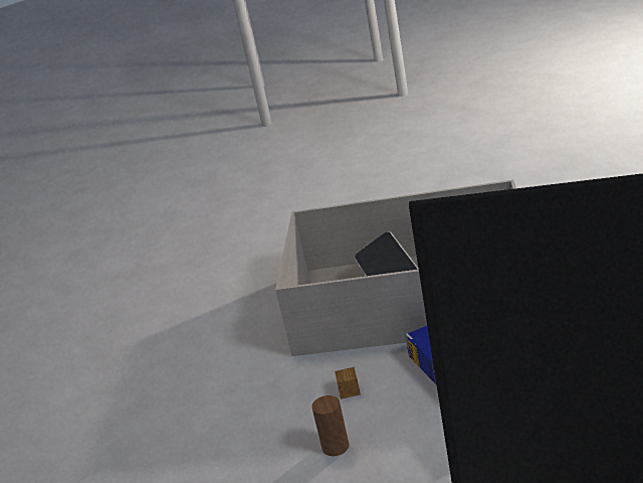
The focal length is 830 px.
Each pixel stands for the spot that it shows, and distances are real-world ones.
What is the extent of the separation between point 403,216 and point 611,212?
2.612ft

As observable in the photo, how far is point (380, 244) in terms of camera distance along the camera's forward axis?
1379mm

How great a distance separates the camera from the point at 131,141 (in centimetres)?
235.6

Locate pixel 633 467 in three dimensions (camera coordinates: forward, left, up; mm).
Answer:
(753, -283, -204)

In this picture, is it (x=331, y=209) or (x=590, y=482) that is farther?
(x=331, y=209)

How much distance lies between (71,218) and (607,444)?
4.812 feet

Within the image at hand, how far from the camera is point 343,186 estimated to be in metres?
1.80

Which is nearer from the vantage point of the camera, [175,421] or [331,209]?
[175,421]

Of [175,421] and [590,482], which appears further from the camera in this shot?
[175,421]

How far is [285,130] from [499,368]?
154.6cm

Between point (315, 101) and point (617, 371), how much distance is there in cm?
175.3

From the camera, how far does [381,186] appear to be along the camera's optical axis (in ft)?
5.77

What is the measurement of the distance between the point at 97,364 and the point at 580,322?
0.89 metres

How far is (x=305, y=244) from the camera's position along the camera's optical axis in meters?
1.47

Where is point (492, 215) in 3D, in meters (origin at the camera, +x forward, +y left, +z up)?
(0.650, -0.134, 0.020)

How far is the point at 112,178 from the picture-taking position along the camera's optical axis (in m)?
2.12

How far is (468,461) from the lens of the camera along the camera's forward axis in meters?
0.77

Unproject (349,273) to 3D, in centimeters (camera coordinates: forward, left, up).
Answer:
(145.4, -4.8, -5.5)

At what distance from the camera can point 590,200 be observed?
0.63m

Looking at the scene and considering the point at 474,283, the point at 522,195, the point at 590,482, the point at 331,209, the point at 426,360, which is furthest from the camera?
the point at 331,209

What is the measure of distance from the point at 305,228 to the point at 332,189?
0.36 meters

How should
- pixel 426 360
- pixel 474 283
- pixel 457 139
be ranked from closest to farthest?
pixel 474 283 < pixel 426 360 < pixel 457 139

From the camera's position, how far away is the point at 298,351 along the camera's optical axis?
1.26 metres
